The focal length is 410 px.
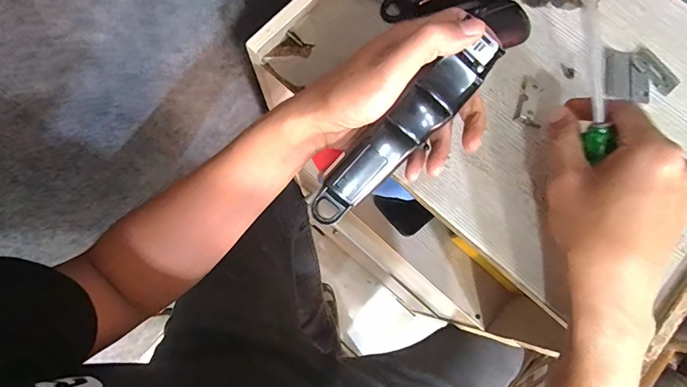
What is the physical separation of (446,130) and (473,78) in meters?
0.043

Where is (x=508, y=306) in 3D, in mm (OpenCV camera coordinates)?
(230, 157, 569)

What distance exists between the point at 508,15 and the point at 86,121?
1.336ft

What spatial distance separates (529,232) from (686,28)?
0.239 metres

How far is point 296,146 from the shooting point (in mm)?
318

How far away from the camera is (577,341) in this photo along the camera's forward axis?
9.93 inches

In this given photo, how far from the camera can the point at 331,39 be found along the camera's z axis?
1.200 ft

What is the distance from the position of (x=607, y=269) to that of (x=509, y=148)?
0.129 meters

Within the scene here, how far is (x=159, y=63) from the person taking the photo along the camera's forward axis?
42.1cm

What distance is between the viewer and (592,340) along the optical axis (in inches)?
9.69

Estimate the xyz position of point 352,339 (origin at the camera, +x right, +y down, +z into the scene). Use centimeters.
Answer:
(2.5, 40.6, 113.8)

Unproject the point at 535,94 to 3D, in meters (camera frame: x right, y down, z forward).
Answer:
(0.161, -0.083, 0.343)

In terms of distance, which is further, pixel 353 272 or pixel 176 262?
pixel 353 272

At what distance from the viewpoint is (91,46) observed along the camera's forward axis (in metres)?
0.345

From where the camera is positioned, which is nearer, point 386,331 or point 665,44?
point 665,44

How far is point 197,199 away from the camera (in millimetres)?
335

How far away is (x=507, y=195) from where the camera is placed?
334mm

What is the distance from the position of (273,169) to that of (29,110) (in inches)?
8.28

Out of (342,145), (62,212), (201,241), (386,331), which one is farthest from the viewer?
(386,331)

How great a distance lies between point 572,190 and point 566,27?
187mm

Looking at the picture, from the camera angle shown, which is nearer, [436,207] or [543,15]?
[436,207]

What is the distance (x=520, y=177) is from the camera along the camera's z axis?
33.6cm

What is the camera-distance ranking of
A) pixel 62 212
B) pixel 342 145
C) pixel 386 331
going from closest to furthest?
pixel 342 145
pixel 62 212
pixel 386 331
